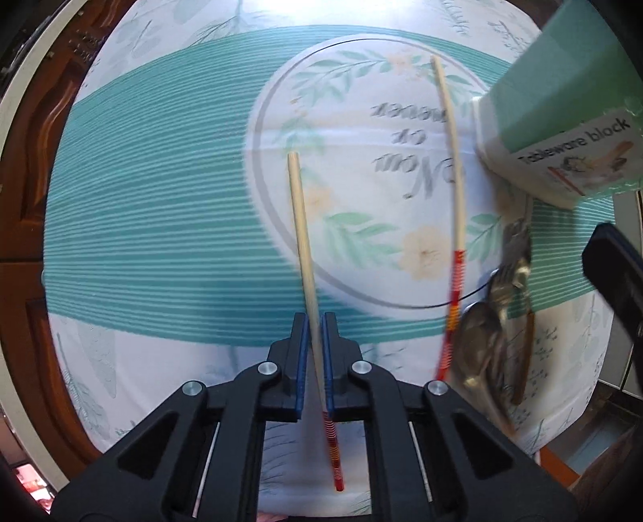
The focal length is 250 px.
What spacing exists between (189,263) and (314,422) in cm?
12.1

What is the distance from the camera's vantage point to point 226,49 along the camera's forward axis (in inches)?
4.95

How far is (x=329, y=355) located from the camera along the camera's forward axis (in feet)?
0.279

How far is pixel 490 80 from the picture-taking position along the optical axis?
4.79 inches

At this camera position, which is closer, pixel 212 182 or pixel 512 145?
pixel 512 145

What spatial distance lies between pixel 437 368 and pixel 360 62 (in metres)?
0.197

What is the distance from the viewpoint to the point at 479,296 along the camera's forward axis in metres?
0.123

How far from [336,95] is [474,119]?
91mm

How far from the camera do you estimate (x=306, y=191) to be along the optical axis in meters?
0.124

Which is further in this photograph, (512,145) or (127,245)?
(127,245)

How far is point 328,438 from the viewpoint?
0.124 metres

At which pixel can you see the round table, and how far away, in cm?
(121,201), 12.7 cm

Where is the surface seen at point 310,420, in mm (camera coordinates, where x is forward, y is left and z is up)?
(125, 4, -102)

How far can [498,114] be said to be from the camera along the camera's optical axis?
0.289 ft

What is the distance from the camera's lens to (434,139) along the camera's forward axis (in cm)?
12.3

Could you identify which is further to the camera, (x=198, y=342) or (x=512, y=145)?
(x=198, y=342)

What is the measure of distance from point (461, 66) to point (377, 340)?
204 millimetres

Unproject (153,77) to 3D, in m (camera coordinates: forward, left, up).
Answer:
(0.127, 0.131, 0.140)
